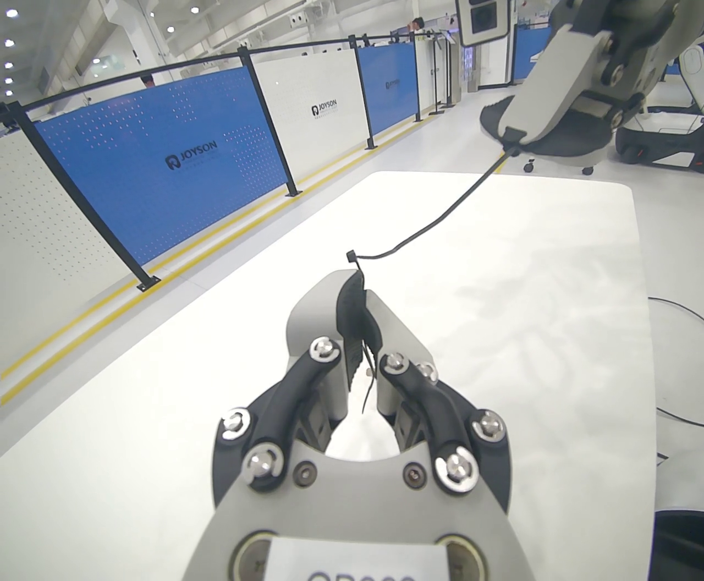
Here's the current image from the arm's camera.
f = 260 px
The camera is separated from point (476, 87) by 4.3 metres.
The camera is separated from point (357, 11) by 4.1 metres.
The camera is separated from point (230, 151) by 1.9 metres.
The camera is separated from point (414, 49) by 3.4 metres.
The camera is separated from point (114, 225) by 1.5 metres.
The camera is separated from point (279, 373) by 0.3 metres.
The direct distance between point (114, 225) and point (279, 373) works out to 1.9 metres.
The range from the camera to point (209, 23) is 4.1 metres.
